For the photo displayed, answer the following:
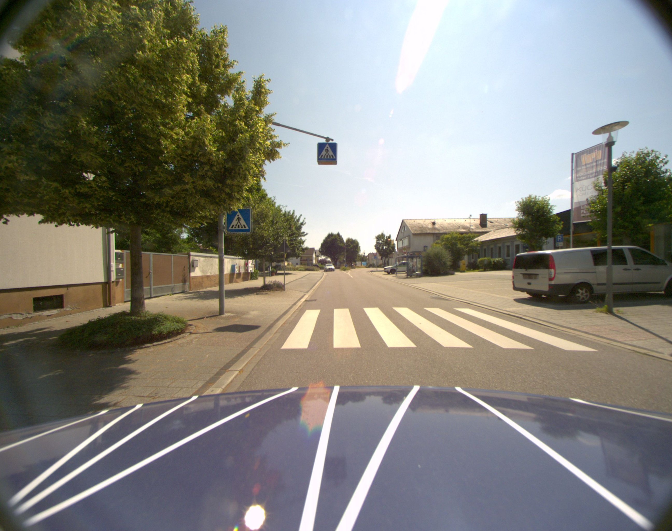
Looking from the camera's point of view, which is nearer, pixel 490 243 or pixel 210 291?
pixel 210 291

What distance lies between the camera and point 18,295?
216 inches

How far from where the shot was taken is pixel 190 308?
8646 millimetres

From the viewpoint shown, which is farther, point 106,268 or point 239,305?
point 239,305

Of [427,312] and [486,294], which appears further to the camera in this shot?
[486,294]

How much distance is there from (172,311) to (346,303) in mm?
6368

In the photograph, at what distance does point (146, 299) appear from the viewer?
30.8ft

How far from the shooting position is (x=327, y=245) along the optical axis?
68.1m

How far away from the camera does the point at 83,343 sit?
4.10m

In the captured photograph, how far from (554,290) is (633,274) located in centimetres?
276

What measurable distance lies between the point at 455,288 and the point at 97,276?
53.3 feet

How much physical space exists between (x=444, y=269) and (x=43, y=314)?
89.4 feet

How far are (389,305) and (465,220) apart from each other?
51771 millimetres

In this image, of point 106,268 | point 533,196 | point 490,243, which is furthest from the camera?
point 490,243

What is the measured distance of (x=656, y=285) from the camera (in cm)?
784

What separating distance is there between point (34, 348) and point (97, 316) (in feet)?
8.79

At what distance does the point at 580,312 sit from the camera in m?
7.24

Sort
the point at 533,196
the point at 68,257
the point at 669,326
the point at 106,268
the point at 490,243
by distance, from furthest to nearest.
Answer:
1. the point at 490,243
2. the point at 533,196
3. the point at 106,268
4. the point at 68,257
5. the point at 669,326

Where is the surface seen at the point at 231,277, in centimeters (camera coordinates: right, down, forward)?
(-754, 65, 1674)

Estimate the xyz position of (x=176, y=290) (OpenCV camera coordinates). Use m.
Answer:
(-7.55, 1.04, 11.09)

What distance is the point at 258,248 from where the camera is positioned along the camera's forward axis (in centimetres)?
1284

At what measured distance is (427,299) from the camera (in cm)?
1097

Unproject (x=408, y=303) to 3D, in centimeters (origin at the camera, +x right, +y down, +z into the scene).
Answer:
(296, 146, 985)
